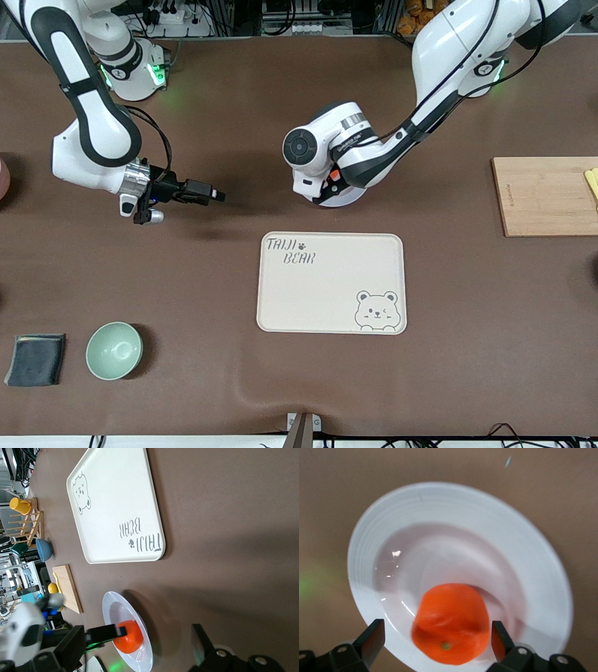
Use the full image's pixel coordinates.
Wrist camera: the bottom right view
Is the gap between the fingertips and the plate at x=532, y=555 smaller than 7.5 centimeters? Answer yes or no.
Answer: no
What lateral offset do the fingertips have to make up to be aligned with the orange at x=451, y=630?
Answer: Around 11 millimeters to the right.
